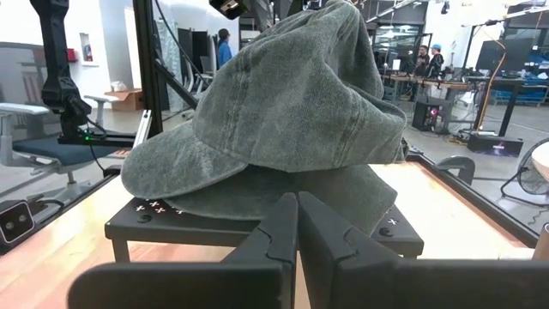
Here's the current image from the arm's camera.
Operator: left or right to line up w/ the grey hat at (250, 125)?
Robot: left
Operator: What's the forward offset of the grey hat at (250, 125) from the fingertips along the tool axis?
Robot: roughly 0.072 m
